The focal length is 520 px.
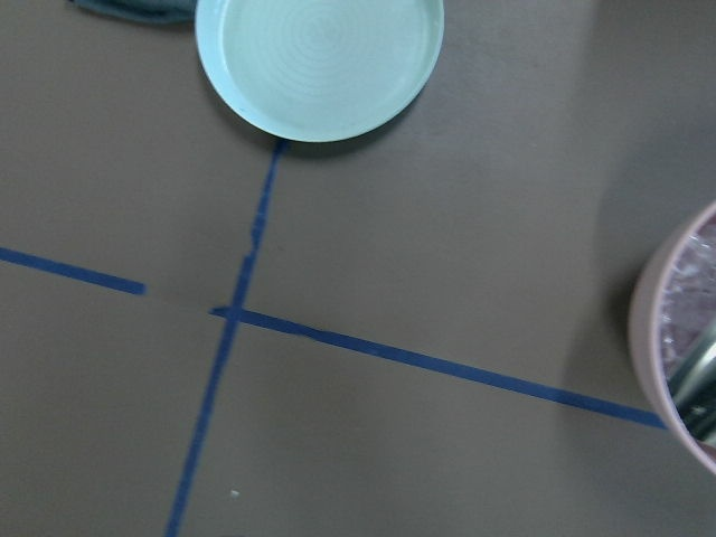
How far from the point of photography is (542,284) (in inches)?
15.43

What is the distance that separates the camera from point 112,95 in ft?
1.342

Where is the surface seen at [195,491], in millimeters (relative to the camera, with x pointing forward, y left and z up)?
(390, 124, -170)

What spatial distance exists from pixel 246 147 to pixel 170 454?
243mm

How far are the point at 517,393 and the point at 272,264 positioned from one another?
210 mm

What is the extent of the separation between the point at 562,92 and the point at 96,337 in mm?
406

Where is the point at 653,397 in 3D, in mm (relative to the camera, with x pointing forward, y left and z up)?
(309, -176, -78)

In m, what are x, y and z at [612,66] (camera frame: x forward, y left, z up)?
(0.399, -0.195, 0.155)

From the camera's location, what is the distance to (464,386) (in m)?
0.390

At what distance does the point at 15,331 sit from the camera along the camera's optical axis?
402 mm

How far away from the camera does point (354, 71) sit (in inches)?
15.81

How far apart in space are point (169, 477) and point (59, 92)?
1.029 ft

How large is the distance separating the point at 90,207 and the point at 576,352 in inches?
15.38

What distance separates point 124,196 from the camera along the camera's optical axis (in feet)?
1.328

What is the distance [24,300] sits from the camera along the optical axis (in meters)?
0.403

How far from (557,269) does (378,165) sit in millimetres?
158

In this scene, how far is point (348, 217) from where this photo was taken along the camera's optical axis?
1.309ft

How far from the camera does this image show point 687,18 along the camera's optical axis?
0.399m
